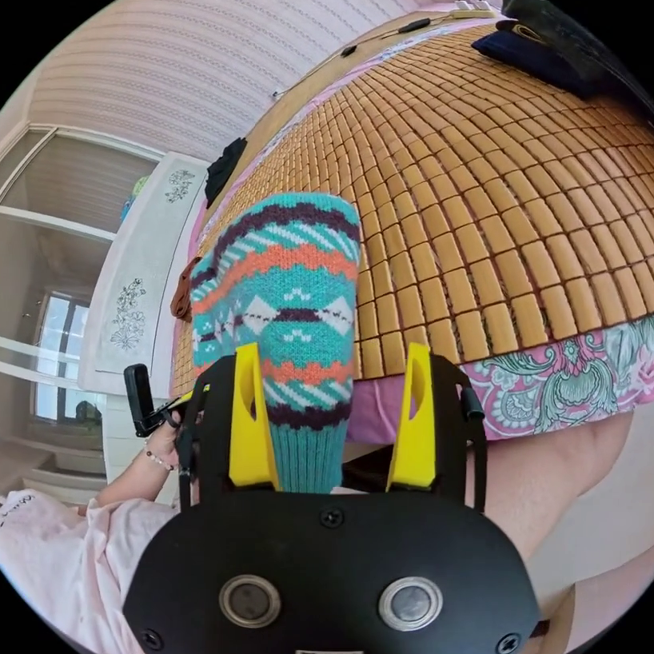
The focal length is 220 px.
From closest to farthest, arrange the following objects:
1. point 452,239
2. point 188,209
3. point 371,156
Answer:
point 452,239
point 371,156
point 188,209

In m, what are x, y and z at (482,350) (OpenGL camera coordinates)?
(0.121, -0.017, -0.149)

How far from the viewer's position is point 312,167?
414 millimetres

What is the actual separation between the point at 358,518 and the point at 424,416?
4.4 cm

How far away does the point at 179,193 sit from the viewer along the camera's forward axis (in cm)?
128.3

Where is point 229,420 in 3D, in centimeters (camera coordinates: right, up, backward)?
(-3.6, -3.4, -7.3)

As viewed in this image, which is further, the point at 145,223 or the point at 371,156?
the point at 145,223

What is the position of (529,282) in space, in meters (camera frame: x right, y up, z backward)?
(0.158, 0.038, -0.130)

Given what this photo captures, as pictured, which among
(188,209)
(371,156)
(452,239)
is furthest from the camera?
(188,209)

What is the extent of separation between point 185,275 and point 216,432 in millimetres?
905

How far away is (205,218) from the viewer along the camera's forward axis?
1.262m

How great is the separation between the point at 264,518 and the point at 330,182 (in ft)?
1.405

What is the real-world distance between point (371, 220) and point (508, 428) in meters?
0.268

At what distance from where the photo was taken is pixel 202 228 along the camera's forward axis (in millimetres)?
1220

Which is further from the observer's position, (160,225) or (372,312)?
(160,225)

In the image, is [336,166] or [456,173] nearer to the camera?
[456,173]

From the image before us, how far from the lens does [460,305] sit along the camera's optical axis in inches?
6.61

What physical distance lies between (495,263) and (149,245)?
1.638 meters

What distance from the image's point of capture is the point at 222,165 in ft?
3.976

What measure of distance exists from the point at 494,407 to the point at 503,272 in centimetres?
11.0

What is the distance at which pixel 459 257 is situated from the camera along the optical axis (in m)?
0.175

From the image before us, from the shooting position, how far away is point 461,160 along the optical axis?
0.603ft

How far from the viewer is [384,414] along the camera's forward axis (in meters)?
0.209
